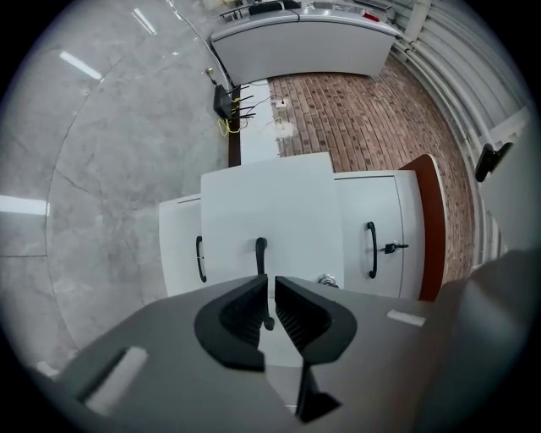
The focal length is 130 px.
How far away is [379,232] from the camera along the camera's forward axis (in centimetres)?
21.7

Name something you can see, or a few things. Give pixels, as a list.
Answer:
- black handle [260,253]
- key [394,248]

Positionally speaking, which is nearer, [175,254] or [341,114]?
[175,254]

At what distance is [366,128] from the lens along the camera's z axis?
753mm

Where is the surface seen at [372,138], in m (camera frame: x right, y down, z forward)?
(0.780, -0.592, 0.741)

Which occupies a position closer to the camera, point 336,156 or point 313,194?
point 313,194

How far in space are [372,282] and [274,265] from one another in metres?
0.243

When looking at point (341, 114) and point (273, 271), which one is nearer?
point (273, 271)

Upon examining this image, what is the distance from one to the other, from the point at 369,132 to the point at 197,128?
1.195 metres

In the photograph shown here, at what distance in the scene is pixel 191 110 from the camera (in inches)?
18.78

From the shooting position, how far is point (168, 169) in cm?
39.1

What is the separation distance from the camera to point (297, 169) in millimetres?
147

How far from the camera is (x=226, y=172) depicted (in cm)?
16.3

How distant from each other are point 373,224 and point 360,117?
1.117 meters

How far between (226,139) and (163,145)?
56.9 cm

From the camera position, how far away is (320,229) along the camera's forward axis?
5.38 inches

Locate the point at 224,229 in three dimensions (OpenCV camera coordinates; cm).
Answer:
(-6.0, 1.9, 15.7)

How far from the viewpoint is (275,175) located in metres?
0.151
